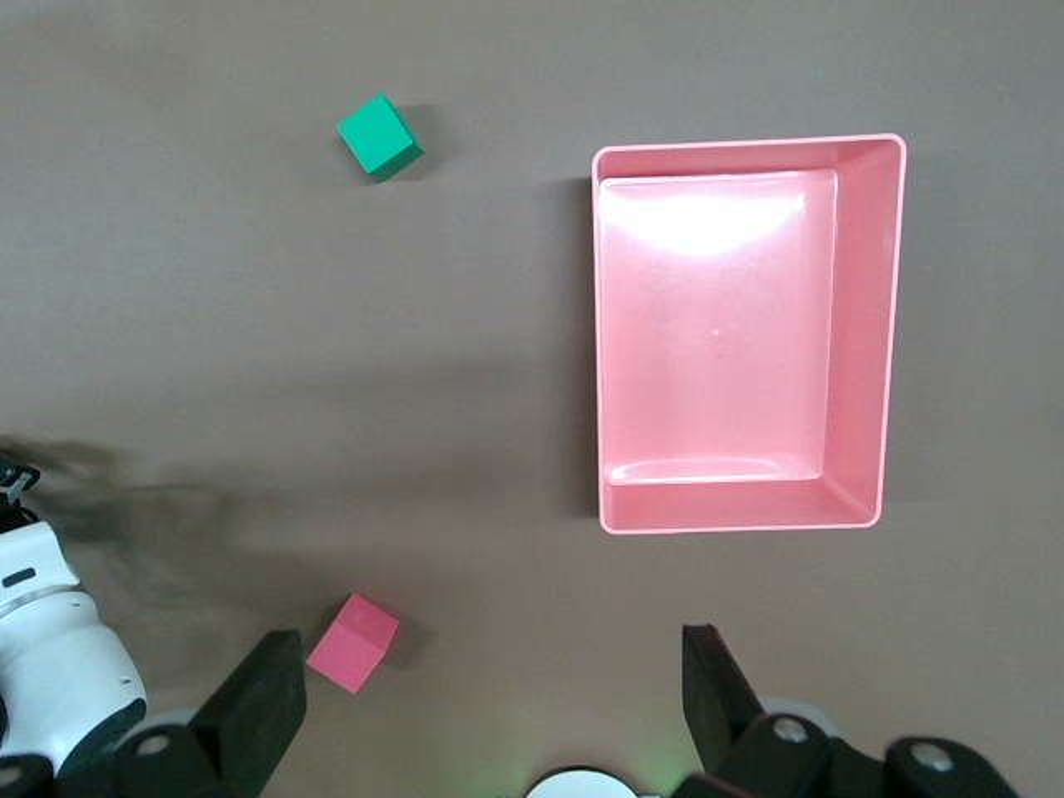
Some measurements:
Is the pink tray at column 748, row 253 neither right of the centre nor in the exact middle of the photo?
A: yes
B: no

B

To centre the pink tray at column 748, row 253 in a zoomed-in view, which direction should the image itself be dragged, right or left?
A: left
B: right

A

